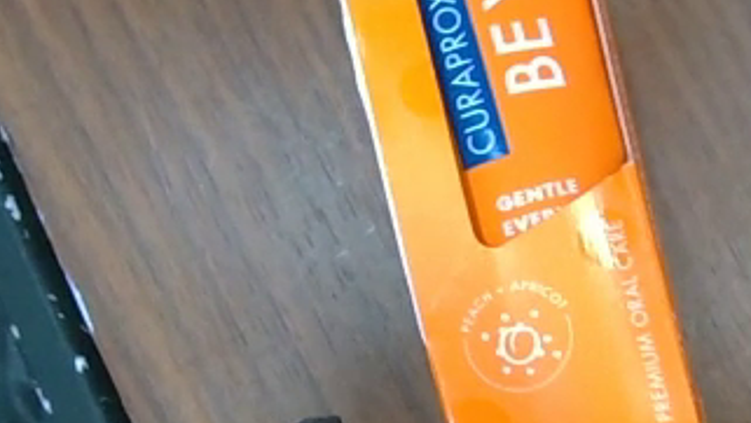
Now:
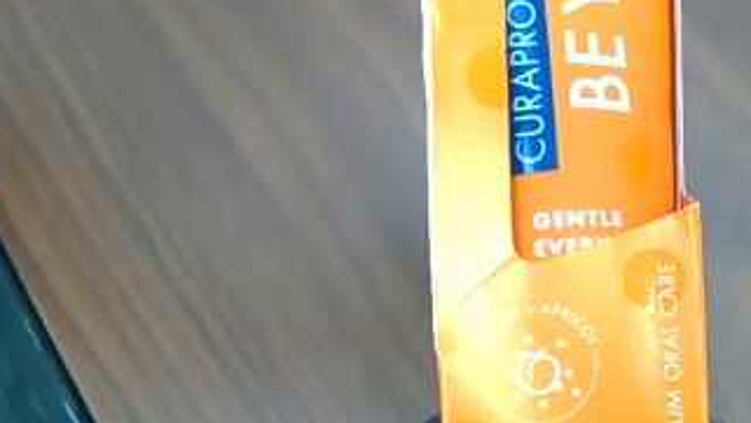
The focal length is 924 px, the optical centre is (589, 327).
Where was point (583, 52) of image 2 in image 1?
moved
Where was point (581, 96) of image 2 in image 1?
moved
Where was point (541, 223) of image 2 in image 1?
moved
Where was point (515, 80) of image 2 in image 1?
moved
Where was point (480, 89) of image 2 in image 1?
moved
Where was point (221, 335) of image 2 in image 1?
out of view
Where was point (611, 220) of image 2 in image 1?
moved
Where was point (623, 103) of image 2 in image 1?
moved
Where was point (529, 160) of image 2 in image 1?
moved
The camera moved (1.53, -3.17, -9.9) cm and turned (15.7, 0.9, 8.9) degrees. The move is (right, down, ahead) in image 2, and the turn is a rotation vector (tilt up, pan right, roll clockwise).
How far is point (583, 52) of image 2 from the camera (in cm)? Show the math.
Match in image 1: it moved, so can't triangulate
Depth ≈ 13.0 cm
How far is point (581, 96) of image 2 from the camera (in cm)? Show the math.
Match in image 1: it moved, so can't triangulate
Depth ≈ 12.9 cm
